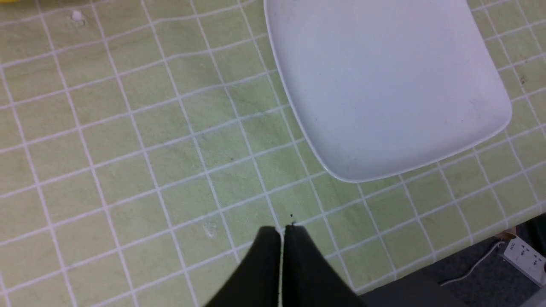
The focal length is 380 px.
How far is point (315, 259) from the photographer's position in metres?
0.09

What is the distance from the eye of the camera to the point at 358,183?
1.322 feet

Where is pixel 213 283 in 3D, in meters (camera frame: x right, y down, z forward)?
(-0.057, 0.116, 0.358)

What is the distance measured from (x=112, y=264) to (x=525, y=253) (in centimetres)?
128.4

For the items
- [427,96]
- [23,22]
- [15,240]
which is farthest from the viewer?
[427,96]

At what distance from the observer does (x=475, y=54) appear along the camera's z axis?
0.45 m

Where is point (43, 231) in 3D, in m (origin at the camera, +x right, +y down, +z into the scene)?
(-0.204, 0.065, 0.341)

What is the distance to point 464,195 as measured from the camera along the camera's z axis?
42.4 centimetres

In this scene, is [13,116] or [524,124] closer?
[13,116]

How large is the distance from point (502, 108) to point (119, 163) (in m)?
0.41

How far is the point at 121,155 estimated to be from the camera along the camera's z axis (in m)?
0.36

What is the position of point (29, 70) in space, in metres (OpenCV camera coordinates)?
(-0.232, -0.083, 0.365)

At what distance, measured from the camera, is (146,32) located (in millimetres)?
389

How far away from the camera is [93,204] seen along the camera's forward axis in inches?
13.85

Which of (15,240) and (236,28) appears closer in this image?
(15,240)

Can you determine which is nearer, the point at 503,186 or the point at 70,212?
the point at 70,212

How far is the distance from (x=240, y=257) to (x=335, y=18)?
0.28 m

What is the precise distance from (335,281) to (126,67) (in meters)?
0.36

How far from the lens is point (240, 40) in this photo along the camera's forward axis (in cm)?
40.8

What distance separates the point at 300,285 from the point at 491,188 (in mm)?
423

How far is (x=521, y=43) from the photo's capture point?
475mm

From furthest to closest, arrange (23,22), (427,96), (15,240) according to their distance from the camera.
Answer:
(427,96) > (23,22) > (15,240)

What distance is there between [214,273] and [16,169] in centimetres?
20.1
